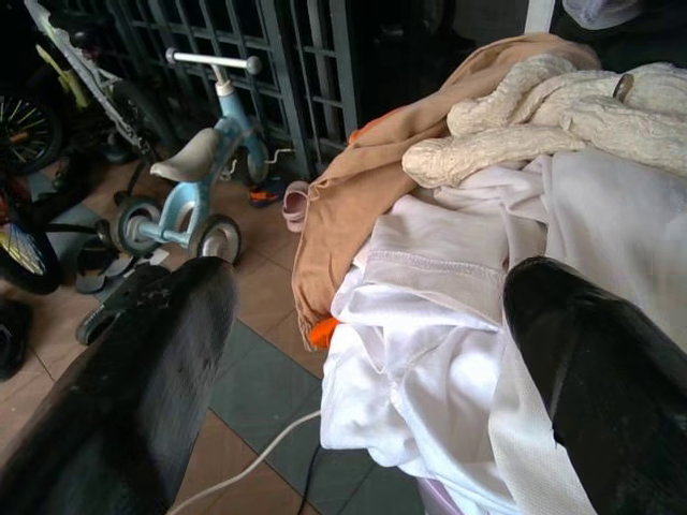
**which is nearer, the surface at (x=433, y=196) or the surface at (x=28, y=309)**
The surface at (x=433, y=196)

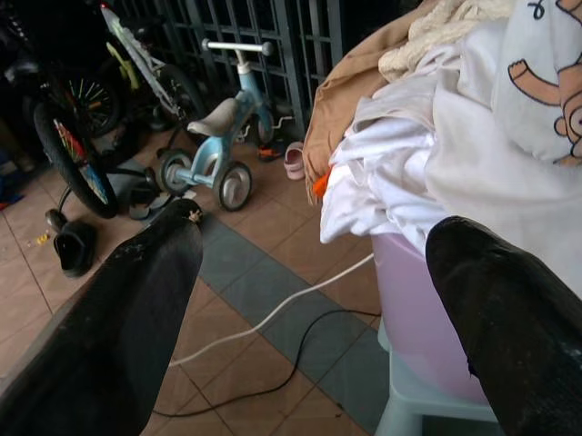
**which is nearer, the surface at (x=357, y=391) or the surface at (x=481, y=292)**
The surface at (x=481, y=292)

